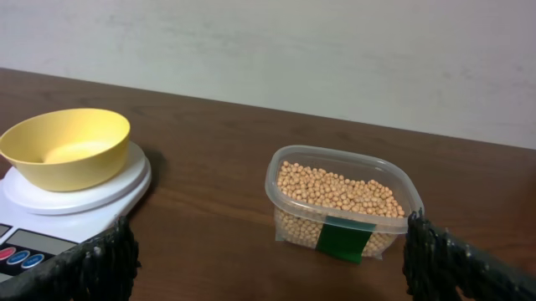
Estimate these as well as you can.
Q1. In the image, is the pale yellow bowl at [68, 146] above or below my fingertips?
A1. Above

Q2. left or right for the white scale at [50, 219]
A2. left

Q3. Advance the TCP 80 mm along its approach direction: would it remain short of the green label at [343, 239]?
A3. Yes

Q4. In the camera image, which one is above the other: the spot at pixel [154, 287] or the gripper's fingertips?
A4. The gripper's fingertips

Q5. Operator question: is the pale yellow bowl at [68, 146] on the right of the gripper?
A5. No

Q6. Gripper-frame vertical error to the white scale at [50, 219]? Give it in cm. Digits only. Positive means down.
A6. +9.8

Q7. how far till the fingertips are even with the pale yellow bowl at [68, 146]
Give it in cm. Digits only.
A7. 21.7

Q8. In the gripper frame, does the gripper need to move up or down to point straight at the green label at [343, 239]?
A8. down

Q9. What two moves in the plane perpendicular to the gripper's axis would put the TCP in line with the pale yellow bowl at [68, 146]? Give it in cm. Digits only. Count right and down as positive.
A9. [-23.4, +5.8]

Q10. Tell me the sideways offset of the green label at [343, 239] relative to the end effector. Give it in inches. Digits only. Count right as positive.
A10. +2.9

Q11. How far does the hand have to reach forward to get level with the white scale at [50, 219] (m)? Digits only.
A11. 0.134

